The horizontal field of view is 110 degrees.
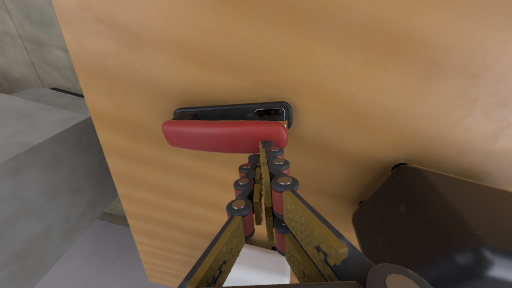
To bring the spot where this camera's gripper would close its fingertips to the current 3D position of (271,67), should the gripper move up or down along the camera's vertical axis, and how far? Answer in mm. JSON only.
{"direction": "up", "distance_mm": 103}

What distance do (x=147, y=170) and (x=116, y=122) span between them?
9.2 centimetres

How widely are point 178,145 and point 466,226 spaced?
0.28m

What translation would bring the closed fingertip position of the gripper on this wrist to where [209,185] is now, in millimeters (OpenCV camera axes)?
(-85, 48, 145)

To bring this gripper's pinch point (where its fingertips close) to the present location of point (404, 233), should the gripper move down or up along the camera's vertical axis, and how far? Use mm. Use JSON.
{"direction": "down", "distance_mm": 68}

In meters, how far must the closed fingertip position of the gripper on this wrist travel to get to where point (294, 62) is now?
0.11

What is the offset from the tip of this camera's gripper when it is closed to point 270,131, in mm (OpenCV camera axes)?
(8, -35, 4)

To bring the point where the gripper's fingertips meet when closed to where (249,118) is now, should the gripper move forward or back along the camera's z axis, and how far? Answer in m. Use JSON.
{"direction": "forward", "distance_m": 0.053}

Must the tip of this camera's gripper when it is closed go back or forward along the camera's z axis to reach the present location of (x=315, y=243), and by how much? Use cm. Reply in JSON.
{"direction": "back", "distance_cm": 10.0}

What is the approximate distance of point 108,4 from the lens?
177 millimetres

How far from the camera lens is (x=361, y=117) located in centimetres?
21.0

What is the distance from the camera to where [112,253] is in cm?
168.4

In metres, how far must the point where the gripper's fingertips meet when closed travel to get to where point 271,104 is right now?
0.08

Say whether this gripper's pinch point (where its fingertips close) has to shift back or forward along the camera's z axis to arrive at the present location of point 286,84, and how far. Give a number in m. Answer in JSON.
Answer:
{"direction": "forward", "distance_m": 0.032}

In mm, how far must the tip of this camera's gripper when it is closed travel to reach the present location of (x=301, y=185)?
141

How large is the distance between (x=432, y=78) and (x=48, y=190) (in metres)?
1.27

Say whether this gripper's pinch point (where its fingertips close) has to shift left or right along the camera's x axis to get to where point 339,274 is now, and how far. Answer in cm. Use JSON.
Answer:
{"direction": "right", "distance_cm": 2.1}

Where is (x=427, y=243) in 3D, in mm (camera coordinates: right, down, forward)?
(152, 88, 162)

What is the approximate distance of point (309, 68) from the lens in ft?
0.61

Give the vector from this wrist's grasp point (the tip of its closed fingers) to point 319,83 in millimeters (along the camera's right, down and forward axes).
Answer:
(62, -87, 27)
